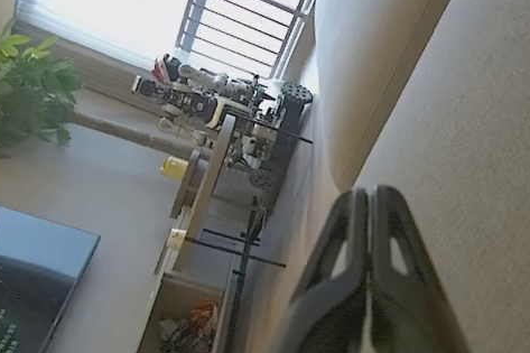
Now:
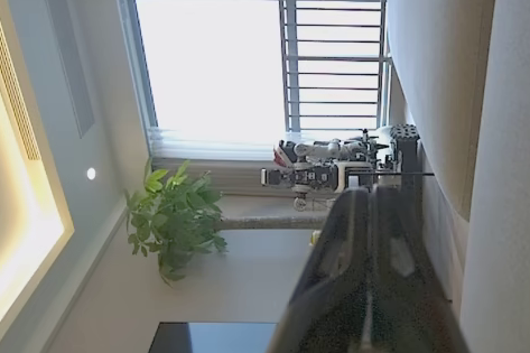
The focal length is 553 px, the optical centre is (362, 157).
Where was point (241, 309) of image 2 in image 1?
[64, 211]
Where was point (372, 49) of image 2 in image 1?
[292, 0]
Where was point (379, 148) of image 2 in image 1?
[265, 98]
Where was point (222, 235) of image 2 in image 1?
[68, 128]
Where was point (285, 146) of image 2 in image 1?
[169, 61]
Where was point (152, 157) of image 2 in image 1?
[16, 19]
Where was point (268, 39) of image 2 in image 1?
out of view
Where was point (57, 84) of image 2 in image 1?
out of view
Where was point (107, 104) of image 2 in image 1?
out of view
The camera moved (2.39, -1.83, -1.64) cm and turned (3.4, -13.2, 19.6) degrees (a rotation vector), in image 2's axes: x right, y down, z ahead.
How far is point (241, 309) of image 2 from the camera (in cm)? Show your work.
In image 1: (64, 211)
Lens distortion: small
Corrected for the turn = (64, 211) rotated by (-3.4, 13.2, -19.6) degrees = (245, 307)
Shift in x = 245 - 241 = 4 px, too small to triangulate
Estimated depth ≈ 350.8 cm
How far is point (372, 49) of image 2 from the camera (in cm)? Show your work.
In image 1: (292, 0)
Lens distortion: small
Corrected for the turn = (292, 0) rotated by (-3.4, 13.2, -19.6) degrees = (376, 46)
Shift in x = 376 - 372 = 4 px, too small to triangulate
Estimated depth ≈ 431.1 cm
